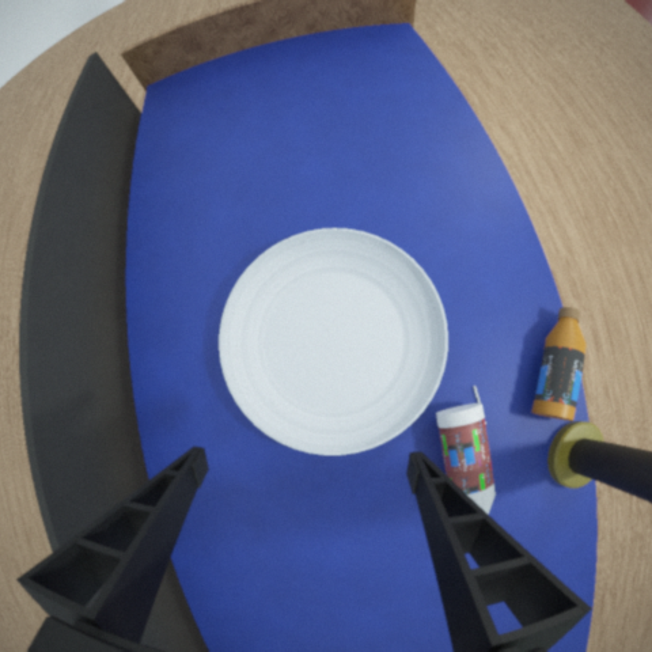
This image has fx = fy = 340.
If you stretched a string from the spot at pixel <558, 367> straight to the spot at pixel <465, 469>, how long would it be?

16.0 cm

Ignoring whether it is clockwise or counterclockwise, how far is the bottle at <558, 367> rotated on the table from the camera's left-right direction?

73 deg

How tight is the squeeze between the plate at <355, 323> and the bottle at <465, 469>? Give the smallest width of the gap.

1.7 cm

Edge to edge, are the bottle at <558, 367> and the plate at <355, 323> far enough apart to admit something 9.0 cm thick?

Yes

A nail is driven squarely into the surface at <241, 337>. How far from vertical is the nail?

28 deg

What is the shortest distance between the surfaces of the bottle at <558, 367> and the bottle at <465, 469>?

6.8 cm

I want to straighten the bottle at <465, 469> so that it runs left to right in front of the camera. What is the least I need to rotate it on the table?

80 deg

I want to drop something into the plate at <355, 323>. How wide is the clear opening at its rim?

25.7 cm

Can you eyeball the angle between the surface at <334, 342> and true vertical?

90 deg

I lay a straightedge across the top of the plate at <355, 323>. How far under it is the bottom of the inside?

3.0 cm

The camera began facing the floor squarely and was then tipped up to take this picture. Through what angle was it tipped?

12 deg

